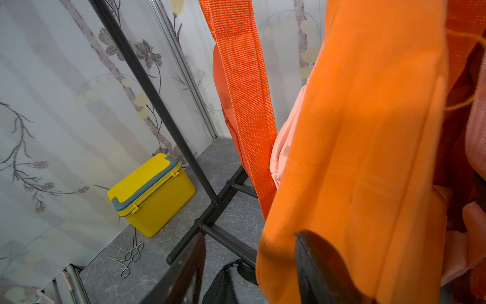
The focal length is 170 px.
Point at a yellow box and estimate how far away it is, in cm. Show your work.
Location: (150, 194)
Opposite edges: (135, 170), (171, 218)
Size in the image = sqrt((171 - 135)^2 + (218 - 170)^2) = 60 px
True size: about 20.5 cm
Distance = focal length * true size / size in the image = 170 * 20.5 / 60 = 58.1 cm
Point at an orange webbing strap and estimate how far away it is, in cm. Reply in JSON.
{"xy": [230, 19], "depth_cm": 13.0}
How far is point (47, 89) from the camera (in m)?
0.51
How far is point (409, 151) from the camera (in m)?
0.07
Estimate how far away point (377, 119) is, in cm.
8.0
